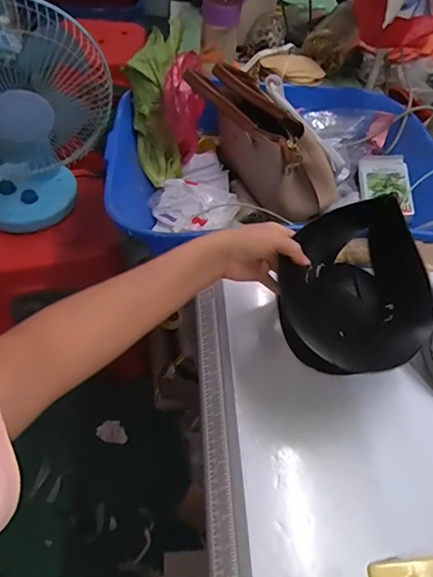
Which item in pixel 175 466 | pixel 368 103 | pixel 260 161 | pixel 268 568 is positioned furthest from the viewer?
pixel 175 466

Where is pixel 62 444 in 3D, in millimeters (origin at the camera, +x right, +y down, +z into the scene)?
(-383, 389, 1169)

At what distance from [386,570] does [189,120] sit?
724mm

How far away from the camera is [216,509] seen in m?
0.455

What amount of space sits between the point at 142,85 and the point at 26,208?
353mm

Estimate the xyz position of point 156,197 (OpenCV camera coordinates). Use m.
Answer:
(-0.108, -0.168, 0.840)

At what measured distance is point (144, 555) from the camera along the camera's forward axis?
1.064 metres

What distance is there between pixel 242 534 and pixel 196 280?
0.248 meters

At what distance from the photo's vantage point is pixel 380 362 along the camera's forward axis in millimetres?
442

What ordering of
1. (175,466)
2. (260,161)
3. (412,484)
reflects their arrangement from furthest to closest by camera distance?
(175,466), (260,161), (412,484)

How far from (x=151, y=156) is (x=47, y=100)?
0.200 metres

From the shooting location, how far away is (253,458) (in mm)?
473

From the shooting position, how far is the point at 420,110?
97.5 cm

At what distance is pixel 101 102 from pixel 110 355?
1.842ft

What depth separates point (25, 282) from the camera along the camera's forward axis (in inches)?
40.21

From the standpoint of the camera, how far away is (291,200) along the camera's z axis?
791mm

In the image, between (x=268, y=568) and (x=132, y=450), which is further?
(x=132, y=450)

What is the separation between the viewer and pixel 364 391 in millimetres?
524

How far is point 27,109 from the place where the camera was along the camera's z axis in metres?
0.763

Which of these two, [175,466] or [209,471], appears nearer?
[209,471]

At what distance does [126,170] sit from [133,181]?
25 millimetres

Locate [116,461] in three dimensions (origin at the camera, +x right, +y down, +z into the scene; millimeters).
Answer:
(-253, 441, 1190)

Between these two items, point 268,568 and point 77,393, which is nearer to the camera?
point 268,568
